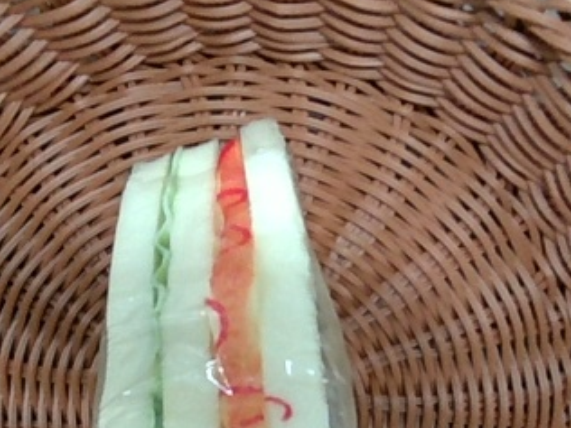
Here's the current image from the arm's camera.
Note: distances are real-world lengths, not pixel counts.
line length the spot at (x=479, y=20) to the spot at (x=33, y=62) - 12.2 centimetres.
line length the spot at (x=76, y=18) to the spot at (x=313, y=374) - 12.0 centimetres.
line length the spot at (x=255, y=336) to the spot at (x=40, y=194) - 10.8 centimetres.
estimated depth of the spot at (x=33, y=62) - 20.4 centimetres.
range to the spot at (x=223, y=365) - 14.1 centimetres.
